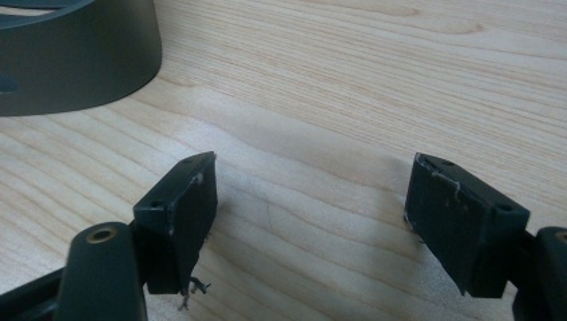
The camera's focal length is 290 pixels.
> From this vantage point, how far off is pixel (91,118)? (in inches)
6.4
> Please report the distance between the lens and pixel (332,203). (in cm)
13.5
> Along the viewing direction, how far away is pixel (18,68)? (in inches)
5.5
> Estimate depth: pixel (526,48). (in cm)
18.4
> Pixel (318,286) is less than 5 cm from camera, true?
no
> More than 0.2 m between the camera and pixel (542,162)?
no
